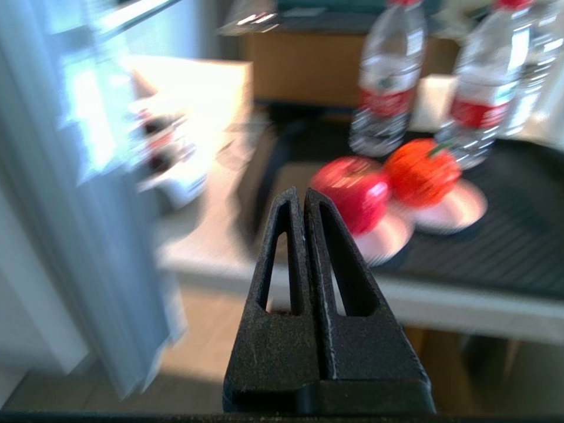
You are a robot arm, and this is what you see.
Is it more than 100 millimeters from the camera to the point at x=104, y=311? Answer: Yep
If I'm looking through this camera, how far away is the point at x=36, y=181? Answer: It's 182 millimeters away.
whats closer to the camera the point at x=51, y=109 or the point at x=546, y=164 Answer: That's the point at x=51, y=109.
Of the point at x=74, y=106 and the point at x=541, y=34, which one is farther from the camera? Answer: The point at x=541, y=34, by depth.
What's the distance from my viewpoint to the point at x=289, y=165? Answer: Its depth is about 525 millimeters.
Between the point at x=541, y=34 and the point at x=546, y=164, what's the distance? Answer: That's roughly 173 millimeters.
